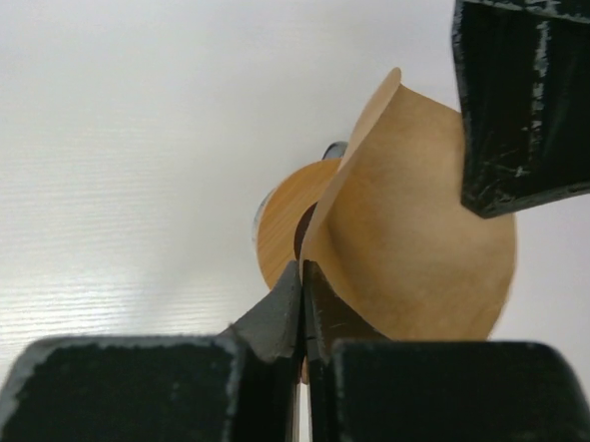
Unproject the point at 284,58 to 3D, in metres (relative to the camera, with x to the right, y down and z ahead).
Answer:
(-0.010, -0.151, 0.363)

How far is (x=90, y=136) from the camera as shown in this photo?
33.2 centimetres

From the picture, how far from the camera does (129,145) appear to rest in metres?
0.339

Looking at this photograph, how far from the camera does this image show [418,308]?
0.160 metres

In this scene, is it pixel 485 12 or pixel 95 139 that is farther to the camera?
pixel 95 139

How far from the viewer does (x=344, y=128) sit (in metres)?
0.378

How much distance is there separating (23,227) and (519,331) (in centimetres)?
50.7

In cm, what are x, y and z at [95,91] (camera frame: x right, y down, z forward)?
(-16.8, -10.9, 33.2)

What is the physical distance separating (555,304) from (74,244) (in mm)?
510

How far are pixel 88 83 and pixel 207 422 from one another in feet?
1.208

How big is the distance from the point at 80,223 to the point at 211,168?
0.391 ft

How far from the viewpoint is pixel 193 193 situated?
351 mm

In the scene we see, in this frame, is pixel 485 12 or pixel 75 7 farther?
pixel 75 7

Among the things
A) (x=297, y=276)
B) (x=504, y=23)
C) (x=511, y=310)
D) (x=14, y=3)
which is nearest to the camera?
(x=504, y=23)

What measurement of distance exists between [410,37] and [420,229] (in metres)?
0.305

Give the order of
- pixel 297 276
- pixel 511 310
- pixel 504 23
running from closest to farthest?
pixel 504 23, pixel 297 276, pixel 511 310

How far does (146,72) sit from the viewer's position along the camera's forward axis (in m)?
0.339

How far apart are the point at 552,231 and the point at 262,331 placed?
18.49 inches

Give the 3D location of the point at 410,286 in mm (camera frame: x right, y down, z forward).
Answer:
(48, 28, 161)

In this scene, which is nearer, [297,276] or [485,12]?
[485,12]

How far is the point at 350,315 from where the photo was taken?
8.9 centimetres

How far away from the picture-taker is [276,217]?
0.859 ft

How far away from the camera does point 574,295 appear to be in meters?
0.450
